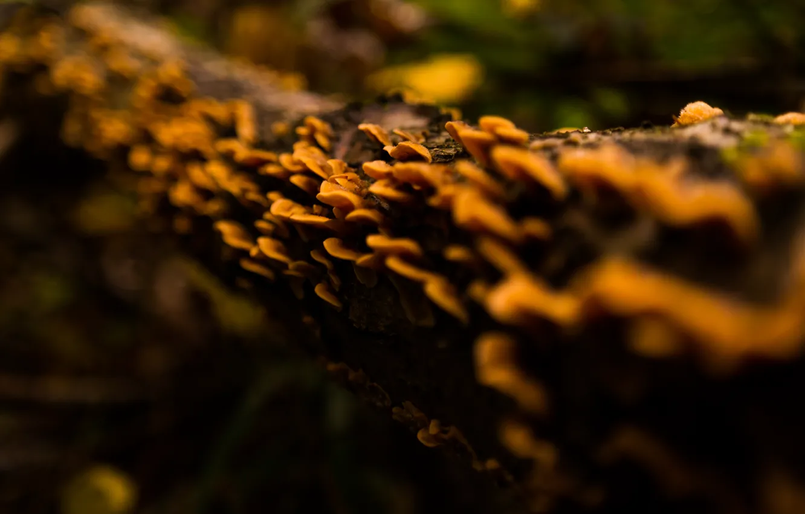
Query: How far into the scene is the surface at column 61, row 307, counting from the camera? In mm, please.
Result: 407 mm
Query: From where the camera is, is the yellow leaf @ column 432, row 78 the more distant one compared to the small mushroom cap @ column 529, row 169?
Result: Yes
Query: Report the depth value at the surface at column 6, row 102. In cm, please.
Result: 32.7 cm
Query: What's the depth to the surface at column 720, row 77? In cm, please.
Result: 29.6 cm
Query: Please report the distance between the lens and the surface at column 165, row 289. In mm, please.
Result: 406 mm
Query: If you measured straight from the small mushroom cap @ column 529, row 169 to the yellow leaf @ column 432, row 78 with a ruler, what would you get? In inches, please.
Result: 8.5 in
